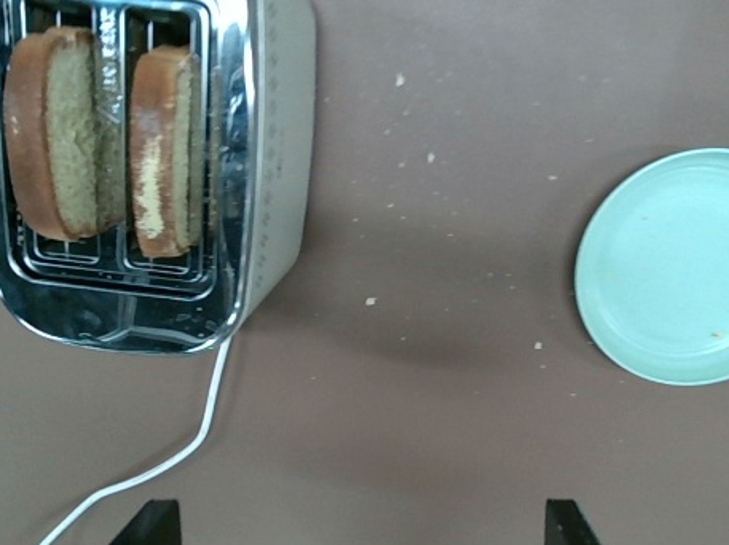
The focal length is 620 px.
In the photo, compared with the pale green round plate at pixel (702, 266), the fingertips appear lower.
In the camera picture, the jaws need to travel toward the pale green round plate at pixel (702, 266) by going up.
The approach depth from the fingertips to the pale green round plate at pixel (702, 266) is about 0.354 metres.
